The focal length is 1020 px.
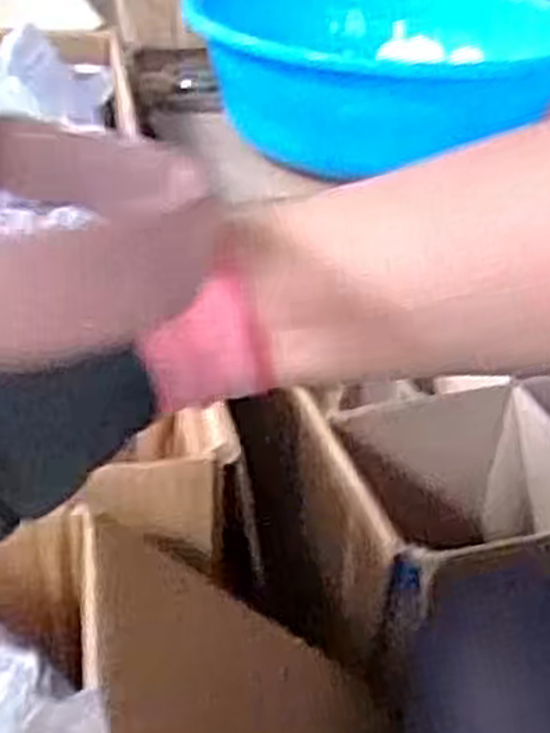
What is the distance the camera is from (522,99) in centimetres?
89.3

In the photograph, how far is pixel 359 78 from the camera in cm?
83.9

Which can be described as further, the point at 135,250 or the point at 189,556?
the point at 189,556

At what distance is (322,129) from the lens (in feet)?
2.97

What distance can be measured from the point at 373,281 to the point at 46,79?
2.054ft

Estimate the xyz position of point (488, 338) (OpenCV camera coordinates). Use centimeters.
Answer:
(6.2, -0.8, 29.2)

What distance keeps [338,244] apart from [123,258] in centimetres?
9.6

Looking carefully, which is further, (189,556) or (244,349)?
(189,556)

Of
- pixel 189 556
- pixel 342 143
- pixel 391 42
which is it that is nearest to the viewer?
pixel 189 556

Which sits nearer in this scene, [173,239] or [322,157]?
[173,239]

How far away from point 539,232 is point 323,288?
6.2 cm

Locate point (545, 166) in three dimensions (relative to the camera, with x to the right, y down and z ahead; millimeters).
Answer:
(76, -56, 281)

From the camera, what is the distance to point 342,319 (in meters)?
0.29

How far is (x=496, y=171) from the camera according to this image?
28.4 centimetres

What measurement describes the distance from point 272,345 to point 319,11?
880 mm

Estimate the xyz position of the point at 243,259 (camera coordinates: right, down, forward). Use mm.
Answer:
(-8, -29, 273)

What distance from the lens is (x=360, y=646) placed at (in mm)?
602

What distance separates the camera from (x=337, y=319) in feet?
0.94

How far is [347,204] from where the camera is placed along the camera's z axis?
11.43 inches

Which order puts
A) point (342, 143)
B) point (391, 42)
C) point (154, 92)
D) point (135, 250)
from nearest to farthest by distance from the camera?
point (135, 250)
point (342, 143)
point (391, 42)
point (154, 92)

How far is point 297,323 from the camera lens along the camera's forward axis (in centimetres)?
28.5

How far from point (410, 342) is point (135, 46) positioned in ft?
3.72

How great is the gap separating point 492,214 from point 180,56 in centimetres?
108.0
